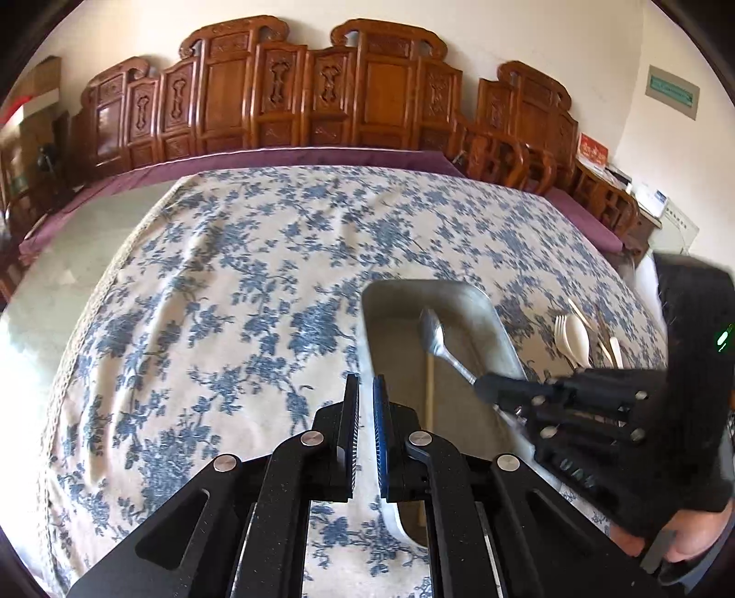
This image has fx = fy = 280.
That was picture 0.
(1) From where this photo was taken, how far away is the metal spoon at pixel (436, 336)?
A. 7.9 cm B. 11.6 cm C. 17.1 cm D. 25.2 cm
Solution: D.
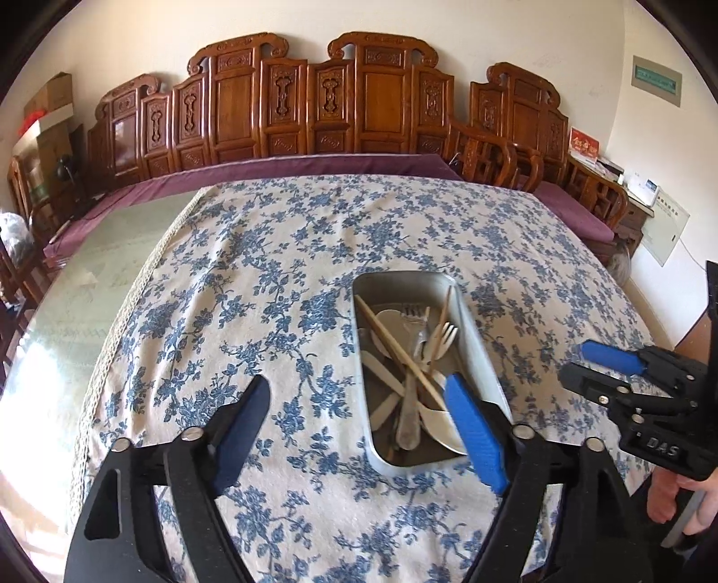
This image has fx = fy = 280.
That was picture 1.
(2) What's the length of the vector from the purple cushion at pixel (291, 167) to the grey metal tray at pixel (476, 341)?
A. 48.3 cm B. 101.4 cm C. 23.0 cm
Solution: B.
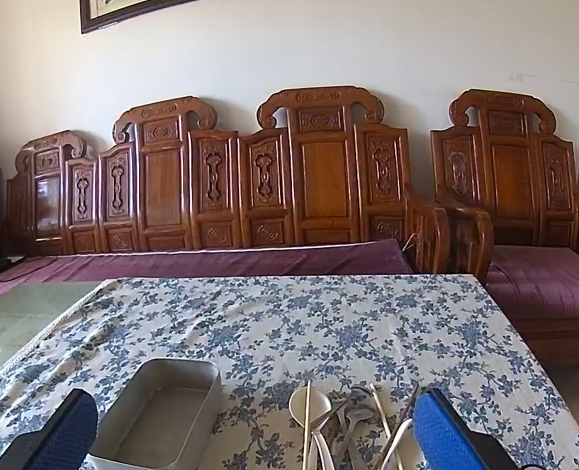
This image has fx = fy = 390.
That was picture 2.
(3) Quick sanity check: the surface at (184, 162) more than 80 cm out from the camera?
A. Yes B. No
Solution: A.
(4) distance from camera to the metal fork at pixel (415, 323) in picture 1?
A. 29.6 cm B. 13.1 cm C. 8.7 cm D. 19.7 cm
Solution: A.
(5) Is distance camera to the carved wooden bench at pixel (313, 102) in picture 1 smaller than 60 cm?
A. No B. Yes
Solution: A.
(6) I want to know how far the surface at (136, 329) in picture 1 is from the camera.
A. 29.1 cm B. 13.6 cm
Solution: A.
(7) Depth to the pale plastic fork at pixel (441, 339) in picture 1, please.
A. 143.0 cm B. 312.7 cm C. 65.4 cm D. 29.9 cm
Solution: D.
